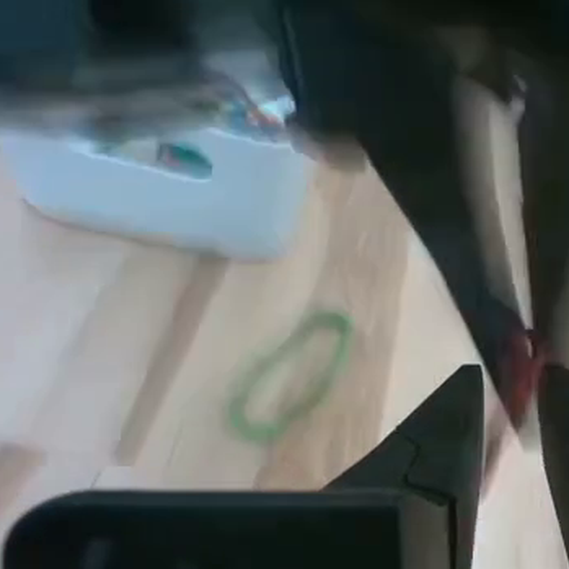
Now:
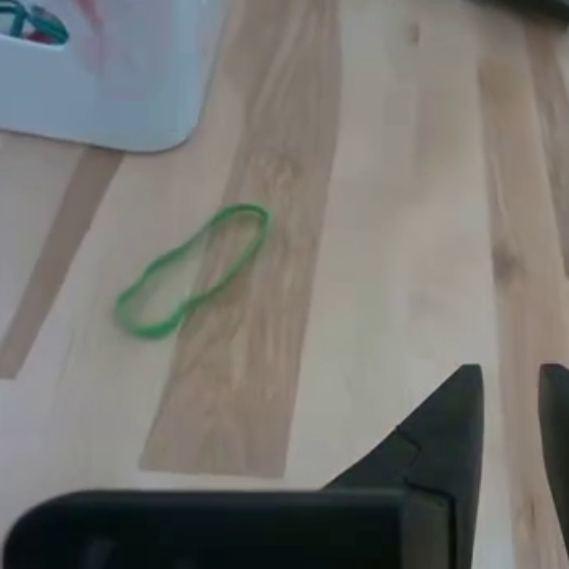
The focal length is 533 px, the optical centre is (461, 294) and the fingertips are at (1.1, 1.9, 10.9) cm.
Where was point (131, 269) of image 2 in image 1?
[233, 370]
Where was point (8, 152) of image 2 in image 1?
[136, 258]
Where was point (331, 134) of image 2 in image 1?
[404, 245]
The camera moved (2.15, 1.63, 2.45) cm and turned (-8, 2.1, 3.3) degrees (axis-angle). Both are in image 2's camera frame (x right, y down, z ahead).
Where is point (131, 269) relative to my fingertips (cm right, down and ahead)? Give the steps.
Same point in image 1: (233, 370)
Lens distortion: small
Without the rotation = (233, 370) rotated by (8, -2.1, -3.3) degrees = (215, 309)
Shift in x = 215 - 131 = 84 px
Pixels from centre = 215 - 461 = -246 px
Depth = (focal length * move right - pixels from centre * move ahead) / shift = (533 * 2.15 - (-246) * 2.45) / 84 = (1145.95 - (-602.7)) / 84 = 1748.65 / 84 = 20.8 cm
Right of the camera = (x - centre x) * depth / focal length = (131 - 461) * 20.8 / 533 = -12.9 cm
Down from the camera = (y - centre y) * depth / focal length = (269 - 294) * 20.8 / 533 = -1.0 cm
Offset = (right, down, depth) - fingertips = (-12.9, -1.0, 20.8) - (1.1, 1.9, 10.9) = (-14.0, -2.9, 9.9) cm
Between the fingers? no
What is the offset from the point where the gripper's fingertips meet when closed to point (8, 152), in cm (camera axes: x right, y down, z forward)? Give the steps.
Same point in image 1: (136, 258)
Lens distortion: small
Without the rotation = (136, 258) rotated by (8, -2.1, -3.3) degrees = (99, 201)
Shift in x = 99 - 8 = 91 px
Pixels from centre = 99 - 461 = -362 px
Depth = (focal length * move right - pixels from centre * move ahead) / shift = (533 * 2.15 - (-362) * 2.45) / 91 = (1145.95 - (-886.9)) / 91 = 2032.85 / 91 = 22.3 cm
Right of the camera: about -19.2 cm
Down from the camera: about -6.0 cm
Offset = (right, down, depth) - fingertips = (-19.2, -6.0, 22.3) - (1.1, 1.9, 10.9) = (-20.3, -7.9, 11.4) cm
Between the fingers? no
